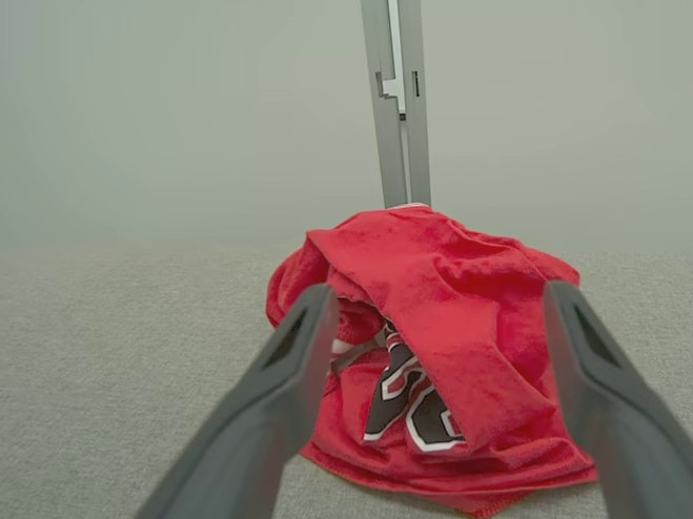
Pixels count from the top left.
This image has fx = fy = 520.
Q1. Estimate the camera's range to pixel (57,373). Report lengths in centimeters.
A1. Maybe 38.8 cm.

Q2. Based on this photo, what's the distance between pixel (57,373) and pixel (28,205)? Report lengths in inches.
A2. Looks like 31.8 in.

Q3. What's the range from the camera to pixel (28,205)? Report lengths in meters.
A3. Maybe 1.067 m.

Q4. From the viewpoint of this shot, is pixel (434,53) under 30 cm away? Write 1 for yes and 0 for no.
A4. 0

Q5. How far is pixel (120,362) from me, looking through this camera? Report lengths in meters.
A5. 0.389 m or so.

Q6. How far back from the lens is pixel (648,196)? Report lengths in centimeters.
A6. It's roughly 71.9 cm from the lens.

